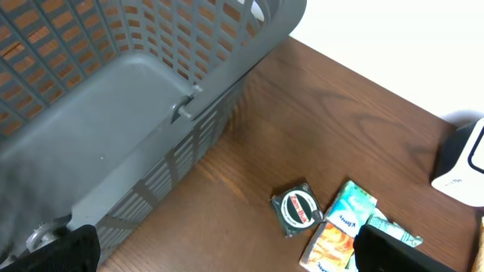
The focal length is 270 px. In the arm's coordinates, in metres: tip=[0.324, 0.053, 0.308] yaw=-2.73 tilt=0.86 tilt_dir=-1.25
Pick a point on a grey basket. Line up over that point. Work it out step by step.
Grey basket: at (135, 65)
Going straight down, the gripper lands at: (198, 255)
Error right in the image ≈ -0.129 m
Error up in the image ≈ 0.309 m
Image right, in the arm's axes = (cos(yaw), sin(yaw)) = (cos(-2.73), sin(-2.73)) = (-0.916, -0.400)
Image up, in the arm's axes = (-sin(yaw), cos(yaw)) = (0.400, -0.916)
Move = error right × image right + error up × image up = -0.129 × (-0.916, -0.400) + 0.309 × (0.400, -0.916) = (0.242, -0.231) m
Goal = tip + move = (0.324, 0.053) + (0.242, -0.231) = (0.566, -0.178) m
Length of the move = √(0.242² + (-0.231)²) = 0.335 m
Lined up before the move (within 0.02 m)? 0.335 ≥ 0.02, so no
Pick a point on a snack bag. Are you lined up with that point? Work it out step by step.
Snack bag: at (329, 251)
Going straight down, the gripper lands at: (198, 255)
Error right in the image ≈ 0.184 m
Error up in the image ≈ 0.007 m
Image right, in the arm's axes = (cos(yaw), sin(yaw)) = (cos(-2.73), sin(-2.73)) = (-0.916, -0.400)
Image up, in the arm's axes = (-sin(yaw), cos(yaw)) = (0.400, -0.916)
Move = error right × image right + error up × image up = 0.184 × (-0.916, -0.400) + 0.007 × (0.400, -0.916) = (-0.166, -0.080) m
Goal = tip + move = (0.324, 0.053) + (-0.166, -0.080) = (0.158, -0.027) m
Length of the move = √((-0.166)² + (-0.080)²) = 0.184 m
Lined up (within 0.02 m)? 0.184 ≥ 0.02, so no
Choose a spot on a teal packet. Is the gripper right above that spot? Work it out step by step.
Teal packet: at (350, 211)
Going straight down, the gripper lands at: (198, 255)
Error right in the image ≈ 0.225 m
Error up in the image ≈ 0.065 m
Image right, in the arm's axes = (cos(yaw), sin(yaw)) = (cos(-2.73), sin(-2.73)) = (-0.916, -0.400)
Image up, in the arm's axes = (-sin(yaw), cos(yaw)) = (0.400, -0.916)
Move = error right × image right + error up × image up = 0.225 × (-0.916, -0.400) + 0.065 × (0.400, -0.916) = (-0.180, -0.150) m
Goal = tip + move = (0.324, 0.053) + (-0.180, -0.150) = (0.144, -0.097) m
Length of the move = √((-0.180)² + (-0.150)²) = 0.234 m
Lined up (within 0.02 m)? 0.234 ≥ 0.02, so no
